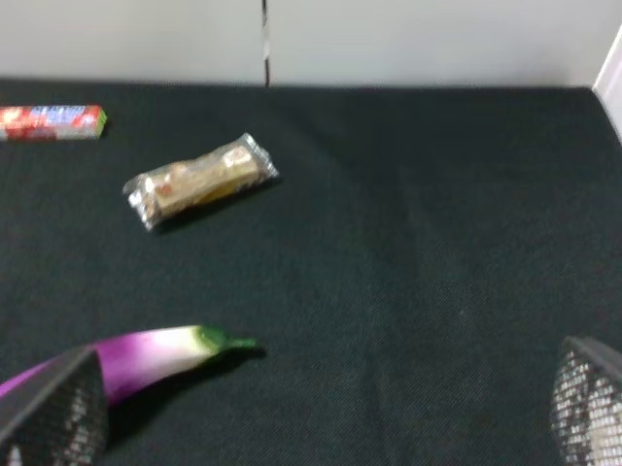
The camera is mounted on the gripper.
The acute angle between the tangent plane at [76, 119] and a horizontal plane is 1 degree.
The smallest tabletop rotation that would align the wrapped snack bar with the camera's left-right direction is 35 degrees.
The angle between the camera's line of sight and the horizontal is 48 degrees.
